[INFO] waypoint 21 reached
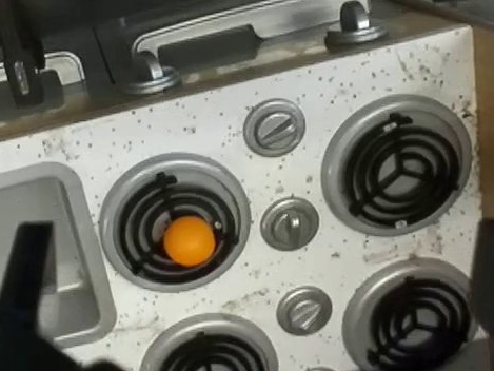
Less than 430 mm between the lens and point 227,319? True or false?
False
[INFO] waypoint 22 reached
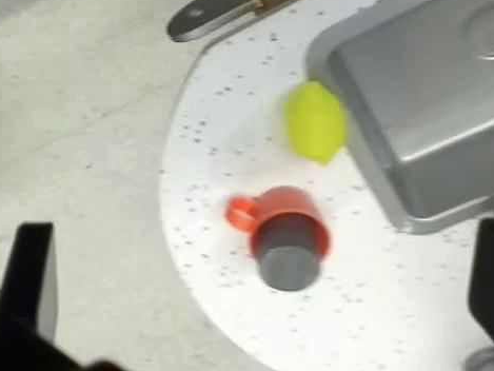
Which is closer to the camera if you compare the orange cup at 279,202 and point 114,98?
The orange cup at 279,202
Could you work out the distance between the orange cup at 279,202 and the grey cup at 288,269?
60 mm
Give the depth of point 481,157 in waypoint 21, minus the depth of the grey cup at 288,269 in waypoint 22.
163 mm
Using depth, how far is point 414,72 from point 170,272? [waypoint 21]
265 mm
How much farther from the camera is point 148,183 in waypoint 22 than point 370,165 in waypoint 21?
579 mm
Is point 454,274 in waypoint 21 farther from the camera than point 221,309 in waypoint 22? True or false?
True
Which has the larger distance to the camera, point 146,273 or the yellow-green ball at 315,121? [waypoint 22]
Point 146,273
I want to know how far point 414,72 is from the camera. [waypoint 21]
659 mm
